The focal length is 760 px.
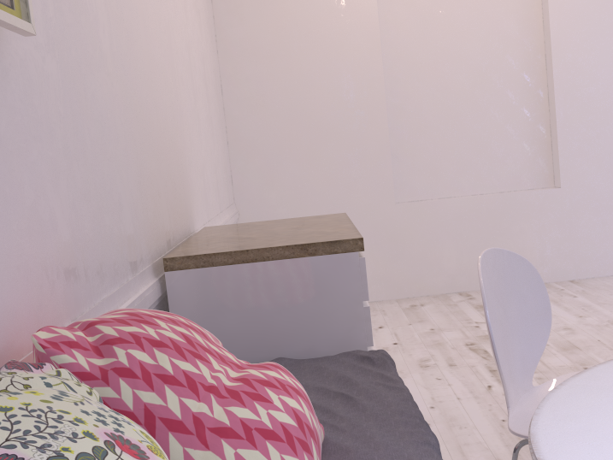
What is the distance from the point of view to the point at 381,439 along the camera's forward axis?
1.68 m

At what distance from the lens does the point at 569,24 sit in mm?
5356

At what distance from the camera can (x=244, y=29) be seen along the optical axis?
211 inches

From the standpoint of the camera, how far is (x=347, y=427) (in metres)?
1.78

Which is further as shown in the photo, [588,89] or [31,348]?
[588,89]

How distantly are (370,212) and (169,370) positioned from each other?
4.29m

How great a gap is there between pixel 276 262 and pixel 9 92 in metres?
1.20

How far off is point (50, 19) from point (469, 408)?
7.45 feet

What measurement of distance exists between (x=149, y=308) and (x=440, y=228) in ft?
11.4

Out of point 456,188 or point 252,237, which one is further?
point 456,188

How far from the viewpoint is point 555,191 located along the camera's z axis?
5.48 meters

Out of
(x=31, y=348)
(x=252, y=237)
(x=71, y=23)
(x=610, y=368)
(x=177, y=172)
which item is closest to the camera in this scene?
(x=31, y=348)

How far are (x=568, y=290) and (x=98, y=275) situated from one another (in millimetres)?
4080

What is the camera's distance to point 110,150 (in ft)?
7.02

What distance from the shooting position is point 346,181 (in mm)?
5465

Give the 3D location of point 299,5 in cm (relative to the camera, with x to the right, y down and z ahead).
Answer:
(-5, -158, 534)

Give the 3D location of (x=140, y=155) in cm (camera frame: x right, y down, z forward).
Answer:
(-54, -25, 252)

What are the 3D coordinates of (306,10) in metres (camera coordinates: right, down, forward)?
(0.00, -1.55, 5.34)

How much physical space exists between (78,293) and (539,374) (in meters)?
2.45

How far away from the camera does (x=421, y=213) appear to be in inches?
216

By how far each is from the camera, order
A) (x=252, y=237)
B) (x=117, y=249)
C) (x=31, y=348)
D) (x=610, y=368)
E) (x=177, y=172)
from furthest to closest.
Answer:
(x=177, y=172), (x=252, y=237), (x=117, y=249), (x=610, y=368), (x=31, y=348)

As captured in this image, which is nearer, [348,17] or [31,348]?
[31,348]

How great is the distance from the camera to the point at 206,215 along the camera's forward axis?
3.95 metres
